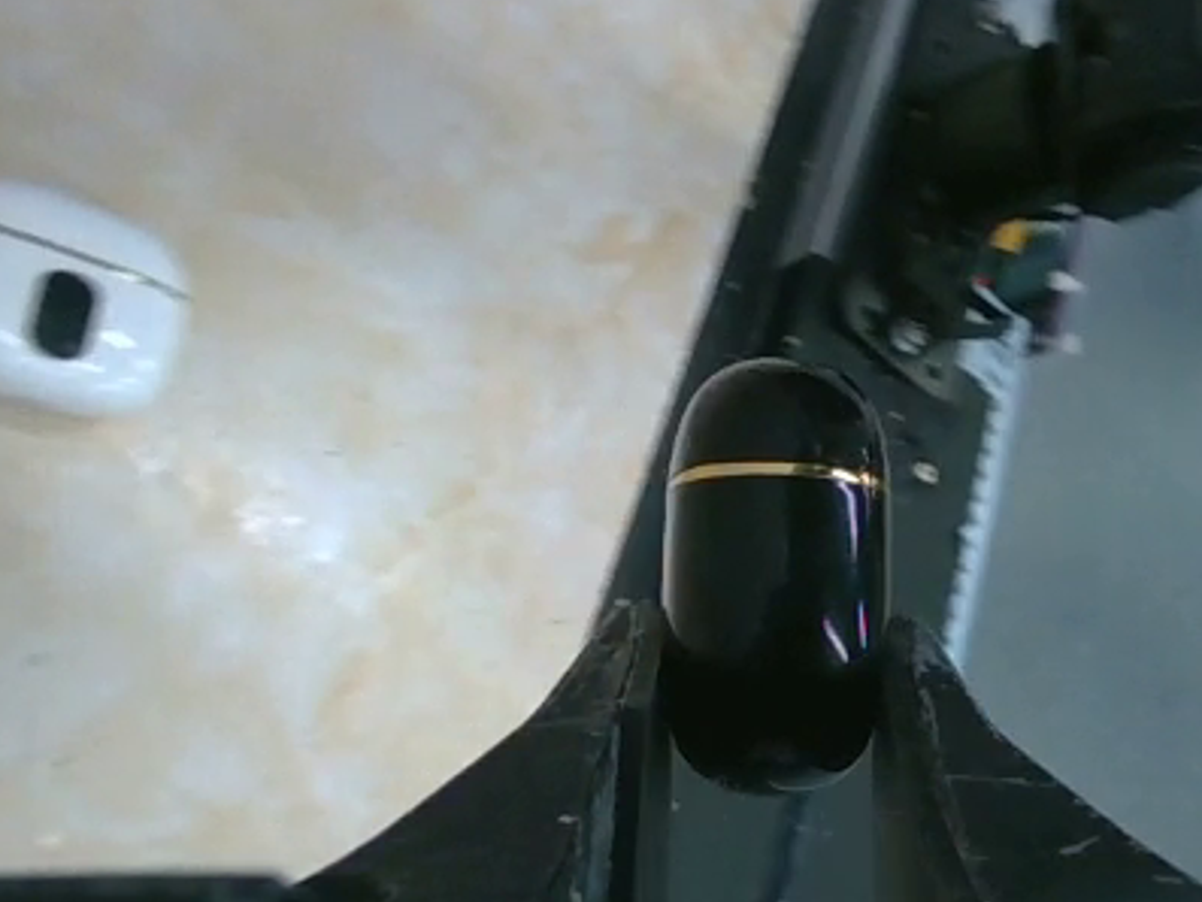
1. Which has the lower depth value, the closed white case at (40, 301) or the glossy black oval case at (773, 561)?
the glossy black oval case
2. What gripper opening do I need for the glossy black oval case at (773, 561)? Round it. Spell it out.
two centimetres
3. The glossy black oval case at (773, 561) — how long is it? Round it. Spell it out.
four centimetres
